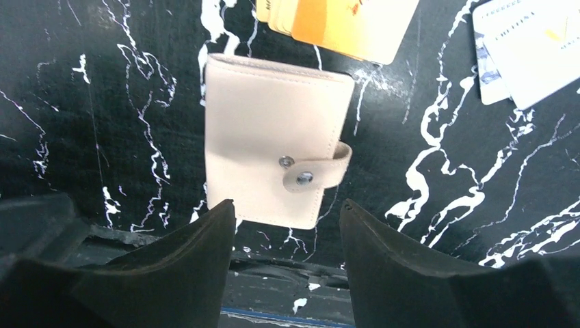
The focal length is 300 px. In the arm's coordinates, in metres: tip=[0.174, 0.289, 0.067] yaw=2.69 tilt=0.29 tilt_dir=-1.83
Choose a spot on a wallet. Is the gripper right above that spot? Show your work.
Wallet: pixel (278, 156)
Going straight down, the gripper lands at: (288, 181)
Gap right in the picture ≈ -0.006 m
Gap up in the picture ≈ 0.008 m
Picture right, in the arm's axes = (cos(yaw), sin(yaw)) = (cos(2.69), sin(2.69)) = (-0.900, 0.436)
Picture up, in the arm's axes = (-sin(yaw), cos(yaw)) = (-0.436, -0.900)
Move = gap right × picture right + gap up × picture up = -0.006 × (-0.900, 0.436) + 0.008 × (-0.436, -0.900) = (0.002, -0.010) m
Target = tip + move = (0.174, 0.289) + (0.002, -0.010) = (0.176, 0.279) m
Length of the move = √(0.002² + (-0.010)²) = 0.010 m
Lined up (within 0.02 m)? 0.010 < 0.02, so yes
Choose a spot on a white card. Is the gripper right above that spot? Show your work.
White card: pixel (532, 44)
Going straight down, the gripper lands at: (288, 181)
Gap right in the picture ≈ 0.122 m
Gap up in the picture ≈ 0.068 m
Picture right, in the arm's axes = (cos(yaw), sin(yaw)) = (cos(2.69), sin(2.69)) = (-0.900, 0.436)
Picture up, in the arm's axes = (-sin(yaw), cos(yaw)) = (-0.436, -0.900)
Move = gap right × picture right + gap up × picture up = 0.122 × (-0.900, 0.436) + 0.068 × (-0.436, -0.900) = (-0.139, -0.008) m
Target = tip + move = (0.174, 0.289) + (-0.139, -0.008) = (0.035, 0.281) m
Length of the move = √((-0.139)² + (-0.008)²) = 0.139 m
Lined up (within 0.02 m)? 0.139 ≥ 0.02, so no
